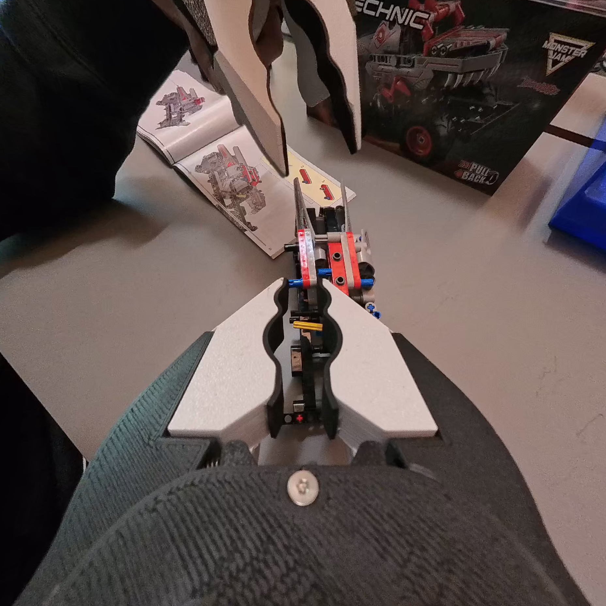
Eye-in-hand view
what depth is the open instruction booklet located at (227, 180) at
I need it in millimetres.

314 mm

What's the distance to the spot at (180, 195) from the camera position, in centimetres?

31.0 cm

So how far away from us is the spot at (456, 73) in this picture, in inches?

9.4 in

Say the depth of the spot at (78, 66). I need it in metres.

0.201 m

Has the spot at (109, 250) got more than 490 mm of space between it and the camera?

No

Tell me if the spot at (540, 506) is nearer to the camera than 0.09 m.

No

